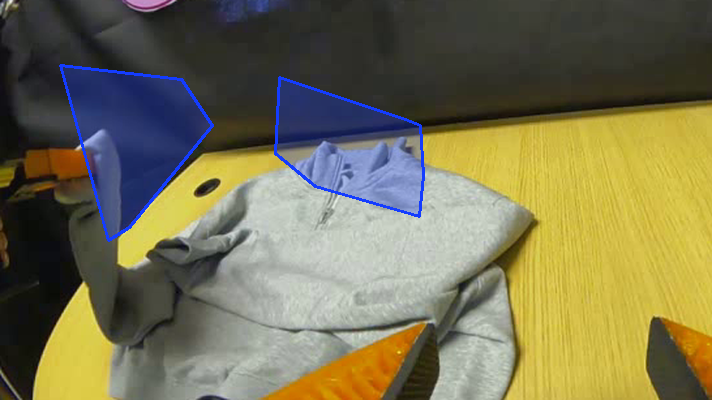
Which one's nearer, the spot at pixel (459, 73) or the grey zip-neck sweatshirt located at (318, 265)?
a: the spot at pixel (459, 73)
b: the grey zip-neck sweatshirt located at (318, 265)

b

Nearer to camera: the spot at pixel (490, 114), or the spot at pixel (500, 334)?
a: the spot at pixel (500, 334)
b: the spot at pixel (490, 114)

a

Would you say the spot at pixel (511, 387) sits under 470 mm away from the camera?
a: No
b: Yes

b

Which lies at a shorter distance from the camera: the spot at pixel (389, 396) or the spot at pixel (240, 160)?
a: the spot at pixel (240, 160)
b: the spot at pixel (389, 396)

b

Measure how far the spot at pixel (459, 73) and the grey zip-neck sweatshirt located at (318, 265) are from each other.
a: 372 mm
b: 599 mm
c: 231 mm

a

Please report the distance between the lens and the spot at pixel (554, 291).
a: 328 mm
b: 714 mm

a

